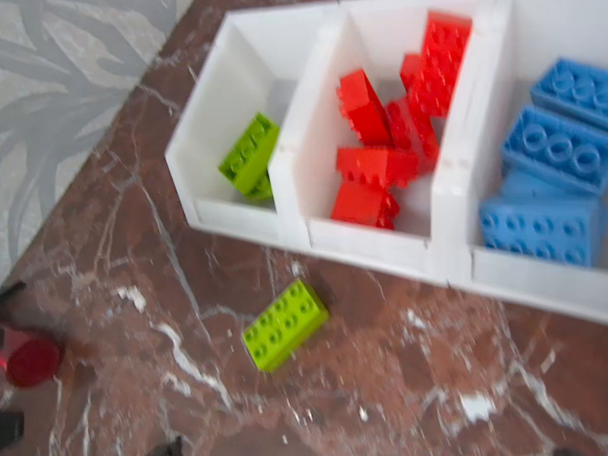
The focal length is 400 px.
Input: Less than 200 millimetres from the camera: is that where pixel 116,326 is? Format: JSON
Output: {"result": false}
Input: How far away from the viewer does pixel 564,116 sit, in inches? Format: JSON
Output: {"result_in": 9.8}
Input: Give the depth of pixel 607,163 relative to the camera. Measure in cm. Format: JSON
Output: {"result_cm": 21.0}
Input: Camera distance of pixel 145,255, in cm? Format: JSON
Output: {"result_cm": 45.1}
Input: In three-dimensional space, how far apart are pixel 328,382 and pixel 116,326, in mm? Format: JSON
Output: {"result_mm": 244}
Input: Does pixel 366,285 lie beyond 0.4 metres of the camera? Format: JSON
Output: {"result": false}
